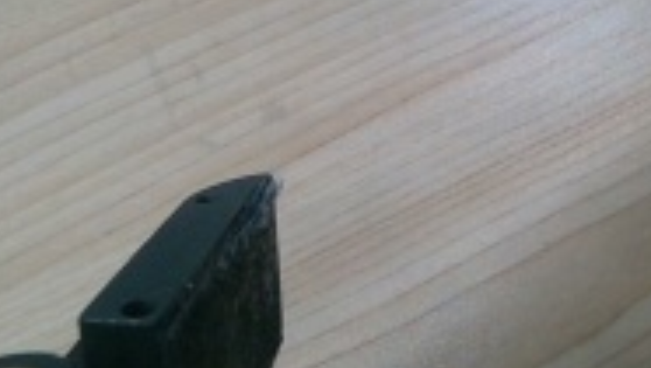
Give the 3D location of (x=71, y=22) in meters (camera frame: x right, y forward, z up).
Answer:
(-0.066, 0.212, 0.043)

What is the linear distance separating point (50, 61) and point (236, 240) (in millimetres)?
136

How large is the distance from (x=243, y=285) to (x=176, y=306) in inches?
0.65

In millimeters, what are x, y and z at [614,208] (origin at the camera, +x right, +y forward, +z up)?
(55, 139, -5)

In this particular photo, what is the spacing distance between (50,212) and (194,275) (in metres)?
0.105

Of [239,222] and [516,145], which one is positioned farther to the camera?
[516,145]

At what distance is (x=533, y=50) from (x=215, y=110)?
0.244ft

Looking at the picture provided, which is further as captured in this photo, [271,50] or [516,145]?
[271,50]

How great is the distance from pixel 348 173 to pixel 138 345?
0.308ft

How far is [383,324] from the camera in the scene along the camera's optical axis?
0.137 m

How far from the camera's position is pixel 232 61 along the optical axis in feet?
0.620

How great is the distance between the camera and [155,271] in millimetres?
78

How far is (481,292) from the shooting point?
0.445ft

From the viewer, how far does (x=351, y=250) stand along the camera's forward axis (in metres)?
0.148

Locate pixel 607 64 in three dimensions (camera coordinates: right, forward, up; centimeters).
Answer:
(6.3, 16.2, 2.7)

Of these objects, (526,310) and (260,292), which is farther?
(526,310)

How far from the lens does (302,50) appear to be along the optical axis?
18.6 centimetres

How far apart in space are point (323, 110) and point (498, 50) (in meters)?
0.042

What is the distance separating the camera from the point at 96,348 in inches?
2.77

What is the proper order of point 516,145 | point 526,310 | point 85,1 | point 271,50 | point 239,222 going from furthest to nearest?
point 85,1
point 271,50
point 516,145
point 526,310
point 239,222

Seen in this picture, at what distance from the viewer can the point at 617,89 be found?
157mm

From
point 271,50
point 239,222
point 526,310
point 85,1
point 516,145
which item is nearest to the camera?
point 239,222

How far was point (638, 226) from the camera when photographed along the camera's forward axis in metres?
0.136
